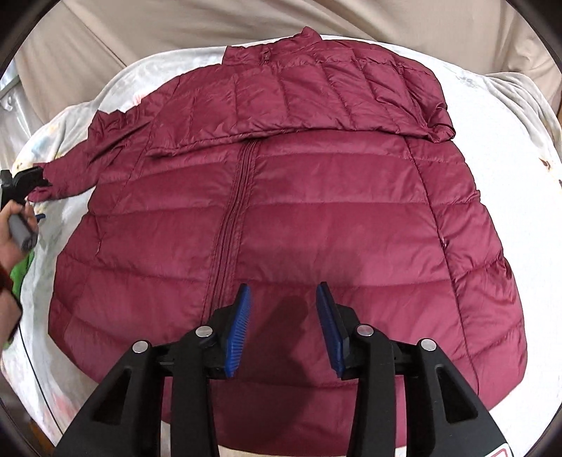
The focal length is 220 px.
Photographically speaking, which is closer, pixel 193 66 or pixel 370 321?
pixel 370 321

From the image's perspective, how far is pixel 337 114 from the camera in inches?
8.20

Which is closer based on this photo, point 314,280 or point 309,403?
point 309,403

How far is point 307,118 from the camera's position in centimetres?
21.0

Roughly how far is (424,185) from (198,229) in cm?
19.9

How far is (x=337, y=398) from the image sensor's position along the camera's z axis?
95mm

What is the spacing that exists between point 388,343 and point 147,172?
277mm

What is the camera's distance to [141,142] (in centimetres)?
25.0

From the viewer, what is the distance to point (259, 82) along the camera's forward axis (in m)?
0.25

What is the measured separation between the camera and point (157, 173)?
0.695 ft

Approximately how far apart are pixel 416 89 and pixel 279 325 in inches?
13.11

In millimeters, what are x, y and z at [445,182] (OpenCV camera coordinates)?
(154, -51, 157)

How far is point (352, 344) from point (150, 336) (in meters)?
0.14

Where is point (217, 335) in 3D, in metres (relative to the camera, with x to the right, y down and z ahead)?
(-0.025, 0.038, 0.076)

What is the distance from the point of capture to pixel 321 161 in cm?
18.3

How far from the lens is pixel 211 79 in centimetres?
27.6
